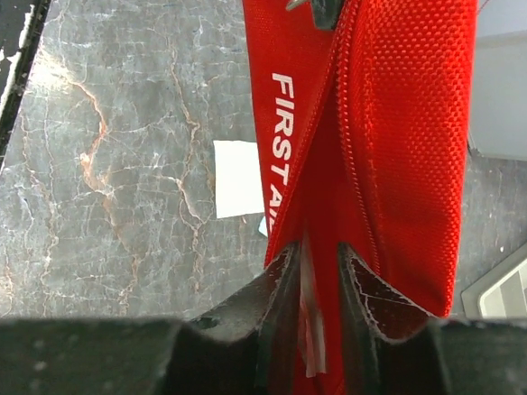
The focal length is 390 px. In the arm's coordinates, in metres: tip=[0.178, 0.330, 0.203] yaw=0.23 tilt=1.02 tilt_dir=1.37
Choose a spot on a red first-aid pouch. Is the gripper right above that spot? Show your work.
Red first-aid pouch: at (362, 86)
Spot straight below the gripper: (317, 248)
Gap right in the image ~ -0.015 m (measured in the arm's xy plane; from this camera angle, the point appears right of the landing spot)
Gap up in the image ~ 0.048 m
Image right, in the arm's axes = (cos(yaw), sin(yaw)) = (cos(0.23), sin(0.23)) = (0.974, 0.228)
Image up, in the arm's axes = (-sin(yaw), cos(yaw)) = (-0.228, 0.974)
Move = gap right * image right + gap up * image up = -0.015 * (0.974, 0.228) + 0.048 * (-0.228, 0.974) = (-0.026, 0.043) m
Target = tip + move = (0.178, 0.330) + (-0.026, 0.043) = (0.152, 0.373) m
Length of the move = sqrt((-0.026)**2 + 0.043**2) = 0.050 m
Lined up (within 0.02 m)? 0.050 >= 0.02, so no
